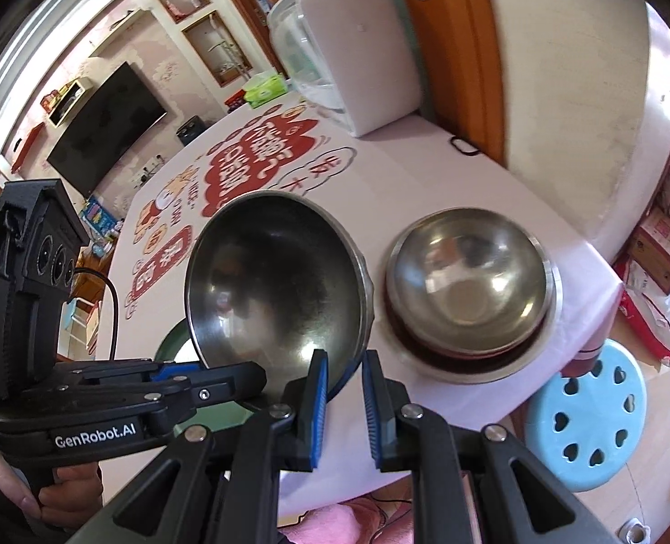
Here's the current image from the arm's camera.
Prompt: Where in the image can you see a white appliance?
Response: (356, 64)

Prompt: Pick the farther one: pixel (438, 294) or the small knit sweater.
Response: no small knit sweater in this image

